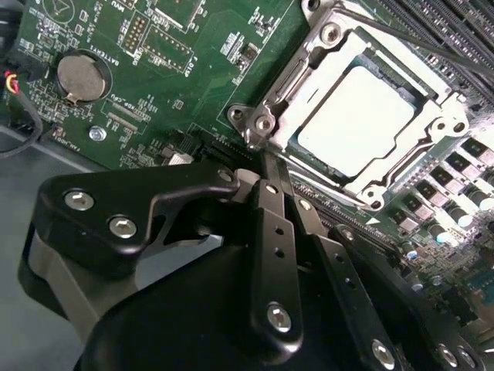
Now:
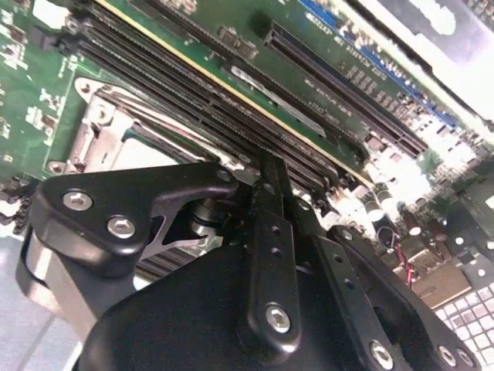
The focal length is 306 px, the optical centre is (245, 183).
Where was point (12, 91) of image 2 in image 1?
[218, 12]
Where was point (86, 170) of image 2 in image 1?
[282, 113]
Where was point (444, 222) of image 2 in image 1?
out of view
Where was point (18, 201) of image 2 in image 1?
[189, 156]
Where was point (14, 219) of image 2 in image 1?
hidden
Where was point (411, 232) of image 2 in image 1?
out of view
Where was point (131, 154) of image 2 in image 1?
[351, 87]
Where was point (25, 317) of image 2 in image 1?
hidden
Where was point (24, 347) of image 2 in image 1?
hidden
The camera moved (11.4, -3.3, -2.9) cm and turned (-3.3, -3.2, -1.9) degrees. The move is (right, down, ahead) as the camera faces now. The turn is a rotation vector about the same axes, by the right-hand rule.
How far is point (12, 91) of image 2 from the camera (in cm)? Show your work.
Same point in image 1: (218, 12)
Lens distortion: small
With the camera's turn undone = (218, 12) rotated by (3.3, 3.2, 1.9) degrees = (241, -12)
Shift in x = 241 - 12 = 229 px
Pixels from centre = 241 - 245 = -4 px
Depth = (focal length · move right - pixels from centre · move ahead) / shift = (306 · 11.4 - (-4) · (-2.9)) / 229 = (3488.4 - 11.6) / 229 = 3476.8 / 229 = 15.2 cm
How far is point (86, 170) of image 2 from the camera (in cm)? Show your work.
Same point in image 1: (282, 113)
Lens distortion: small
With the camera's turn undone = (282, 113) rotated by (3.3, 3.2, 1.9) degrees = (303, 95)
Shift in x = 303 - 86 = 217 px
Pixels from centre = 303 - 245 = 58 px
Depth = (focal length · move right - pixels from centre · move ahead) / shift = (306 · 11.4 - 58 · (-2.9)) / 217 = (3488.4 - (-168.2)) / 217 = 3656.6 / 217 = 16.9 cm
